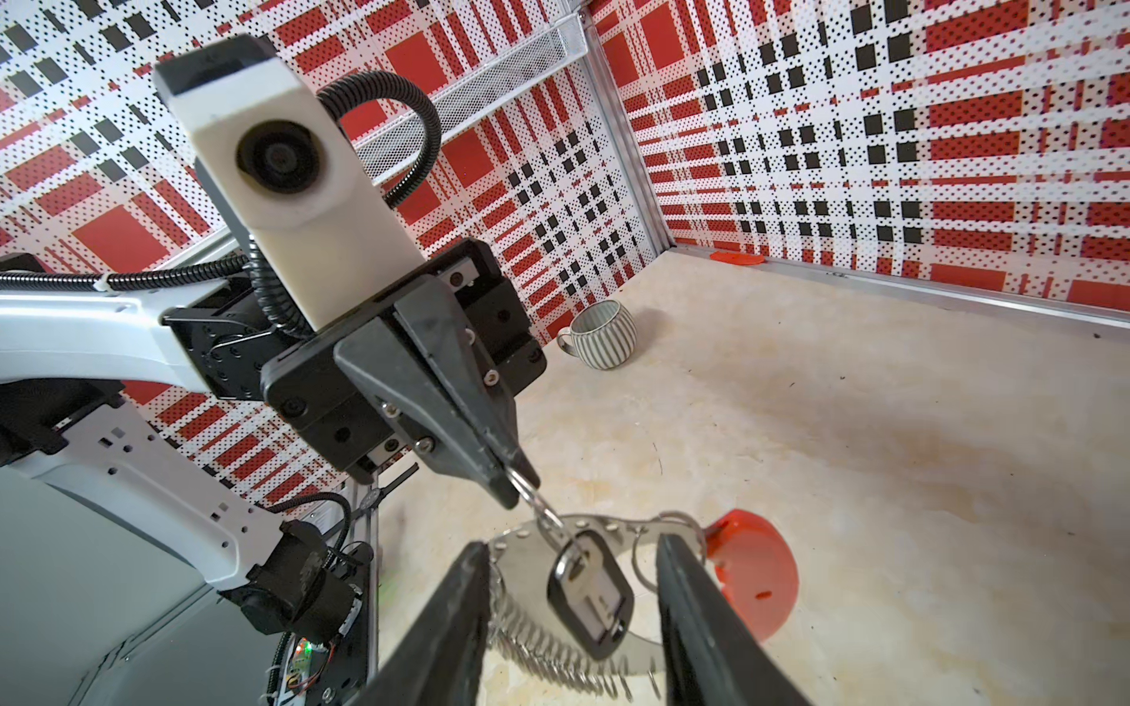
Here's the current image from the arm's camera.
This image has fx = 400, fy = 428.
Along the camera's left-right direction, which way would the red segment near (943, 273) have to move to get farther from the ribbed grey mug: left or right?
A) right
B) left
A) right
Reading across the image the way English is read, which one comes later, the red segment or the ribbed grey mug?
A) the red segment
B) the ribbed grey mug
A) the red segment
